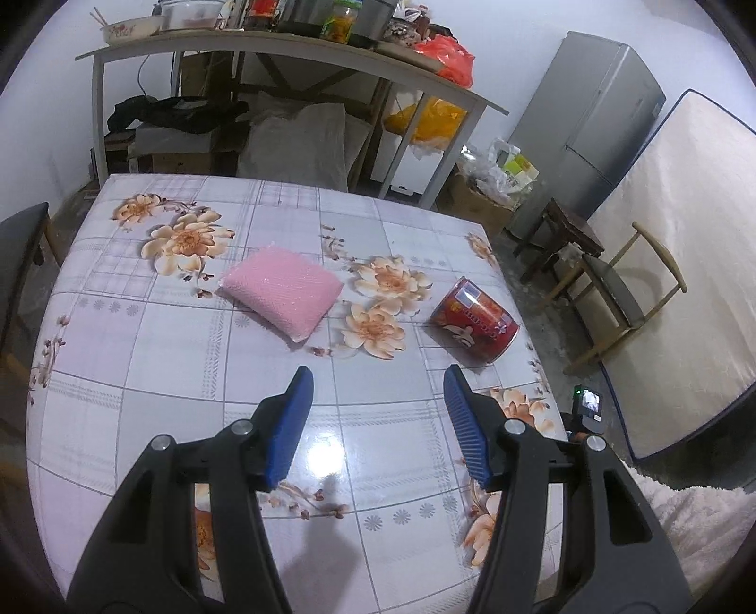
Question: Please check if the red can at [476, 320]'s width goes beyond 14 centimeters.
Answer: No.

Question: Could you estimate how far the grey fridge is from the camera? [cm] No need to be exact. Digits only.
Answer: 110

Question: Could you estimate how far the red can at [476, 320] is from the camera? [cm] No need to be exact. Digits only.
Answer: 30

